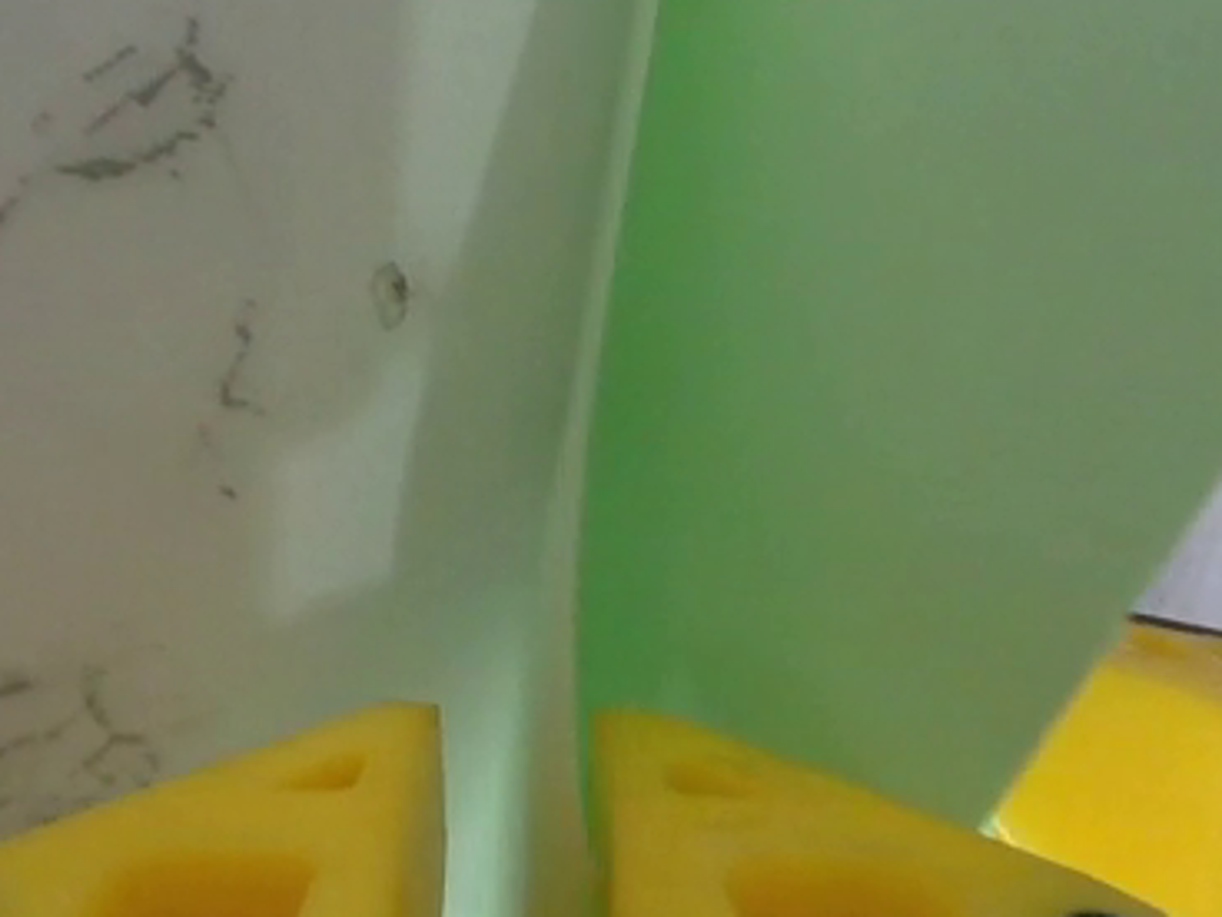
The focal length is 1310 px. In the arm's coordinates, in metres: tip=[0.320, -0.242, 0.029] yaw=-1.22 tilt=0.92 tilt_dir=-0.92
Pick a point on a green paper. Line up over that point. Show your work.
Green paper: pixel (1087, 11)
Where the gripper would land: (336, 689)
Error right in the image ≈ 0.034 m
Error up in the image ≈ 0.055 m
Image right, in the arm's axes = (cos(yaw), sin(yaw)) = (cos(-1.22), sin(-1.22)) = (0.344, -0.939)
Image up, in the arm's axes = (-sin(yaw), cos(yaw)) = (0.939, 0.344)
Move = error right × image right + error up × image up = 0.034 × (0.344, -0.939) + 0.055 × (0.939, 0.344) = (0.063, -0.013) m
New position = tip + move = (0.320, -0.242) + (0.063, -0.013) = (0.383, -0.255) m
Length of the move = √(0.063² + (-0.013)²) = 0.064 m
Lined up before moving (within 0.02 m)? 0.064 ≥ 0.02, so no
